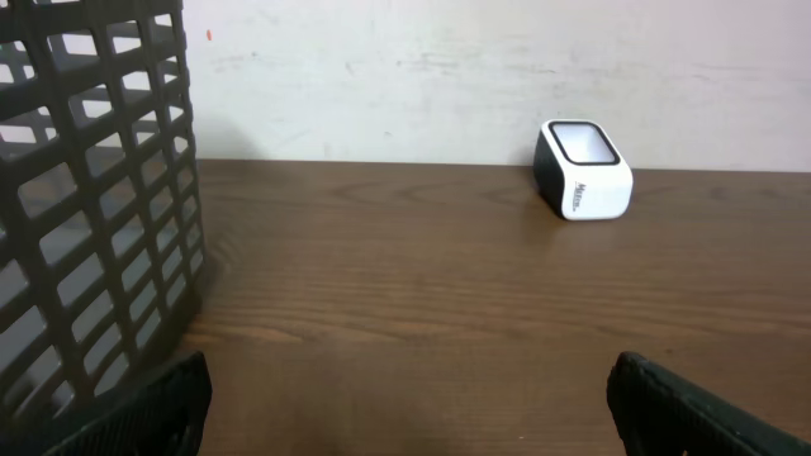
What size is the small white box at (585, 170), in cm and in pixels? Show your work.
Physical size ≈ 11.4 cm
Opposite edges: (534, 170), (630, 170)
Size in the image = 630 - 534 = 96 px
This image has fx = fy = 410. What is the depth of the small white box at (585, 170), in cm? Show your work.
Distance from the camera = focal length × physical size / size in the image = 410 × 11.4 / 96 = 48.7 cm
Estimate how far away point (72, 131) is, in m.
0.17
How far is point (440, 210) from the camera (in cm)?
49.7
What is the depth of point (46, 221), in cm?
16.4
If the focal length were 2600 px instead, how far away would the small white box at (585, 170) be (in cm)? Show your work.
Distance from the camera = focal length × physical size / size in the image = 2600 × 11.4 / 96 = 308.8 cm
